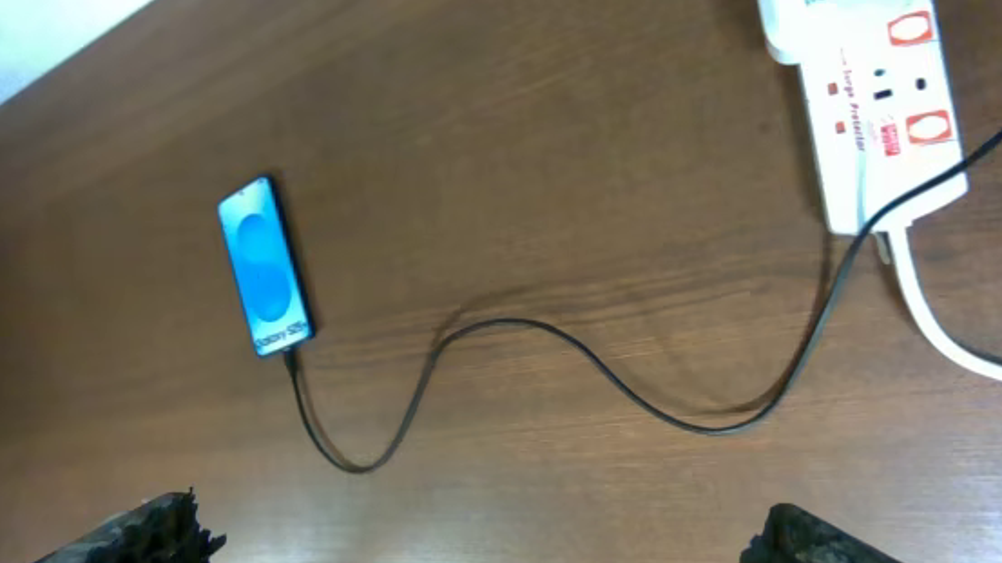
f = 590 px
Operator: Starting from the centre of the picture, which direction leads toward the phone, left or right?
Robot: Left
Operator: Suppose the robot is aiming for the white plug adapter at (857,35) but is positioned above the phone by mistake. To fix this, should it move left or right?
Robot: Right
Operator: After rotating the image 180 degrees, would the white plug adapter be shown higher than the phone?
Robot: No
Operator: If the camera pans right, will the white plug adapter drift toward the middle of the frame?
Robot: Yes
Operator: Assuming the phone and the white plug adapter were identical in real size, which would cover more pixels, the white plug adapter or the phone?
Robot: The white plug adapter
